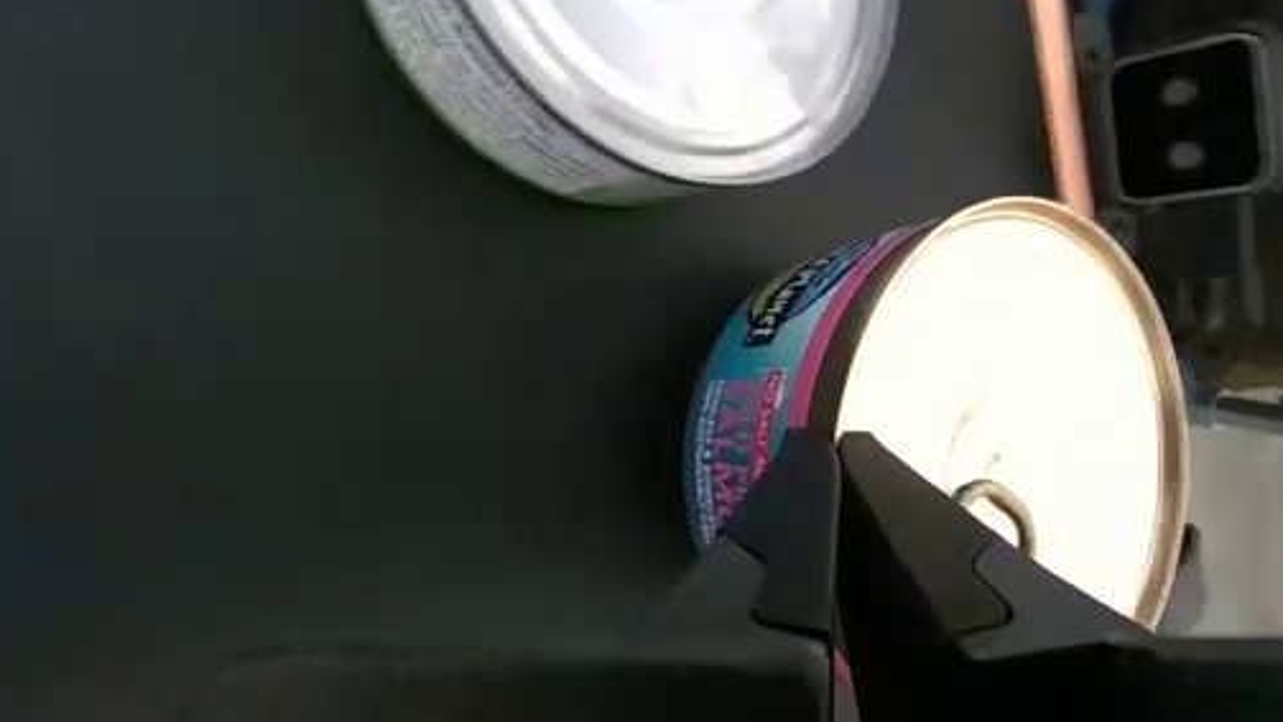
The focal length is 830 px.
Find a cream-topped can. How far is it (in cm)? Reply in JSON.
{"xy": [965, 340], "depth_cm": 12.4}
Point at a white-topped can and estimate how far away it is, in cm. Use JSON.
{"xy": [636, 14], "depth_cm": 11.9}
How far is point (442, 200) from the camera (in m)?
0.13
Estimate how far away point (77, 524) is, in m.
0.10
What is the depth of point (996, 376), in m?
0.13
